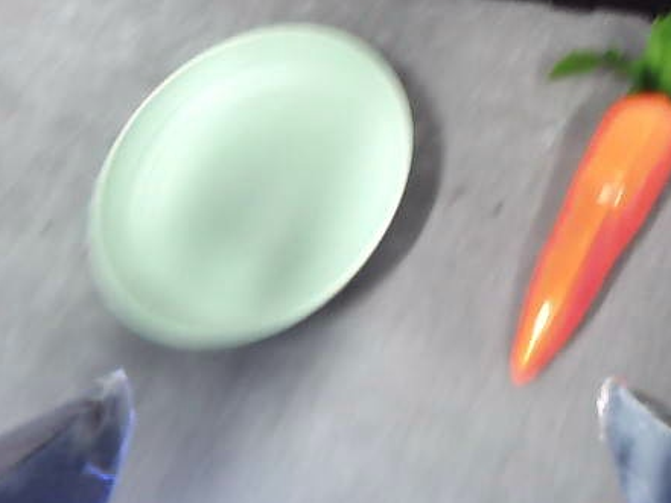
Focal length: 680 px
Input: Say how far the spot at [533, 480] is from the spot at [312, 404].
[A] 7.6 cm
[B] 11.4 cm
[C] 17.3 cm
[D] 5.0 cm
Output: B
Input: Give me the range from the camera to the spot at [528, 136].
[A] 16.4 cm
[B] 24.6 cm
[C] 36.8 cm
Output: C
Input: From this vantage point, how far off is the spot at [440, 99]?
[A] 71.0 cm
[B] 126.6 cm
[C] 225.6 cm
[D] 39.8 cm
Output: D
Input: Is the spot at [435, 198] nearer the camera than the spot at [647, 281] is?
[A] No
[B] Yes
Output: A
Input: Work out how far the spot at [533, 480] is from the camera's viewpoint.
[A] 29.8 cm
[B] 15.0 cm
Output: A
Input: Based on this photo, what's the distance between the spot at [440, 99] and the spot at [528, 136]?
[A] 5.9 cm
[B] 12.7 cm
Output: A
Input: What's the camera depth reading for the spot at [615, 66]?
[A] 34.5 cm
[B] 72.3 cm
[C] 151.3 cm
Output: A
